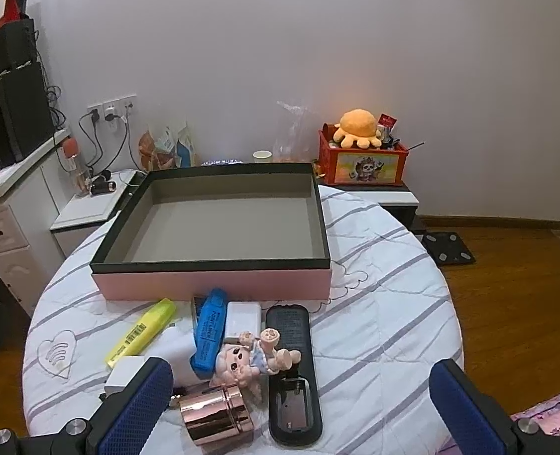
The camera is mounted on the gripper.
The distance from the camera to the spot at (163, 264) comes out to 12 inches.
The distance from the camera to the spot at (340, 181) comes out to 47 inches.
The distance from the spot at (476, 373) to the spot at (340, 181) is 37 inches.
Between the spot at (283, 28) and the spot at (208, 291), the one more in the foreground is the spot at (208, 291).
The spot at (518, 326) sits 42 inches from the camera.
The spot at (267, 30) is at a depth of 41 inches.
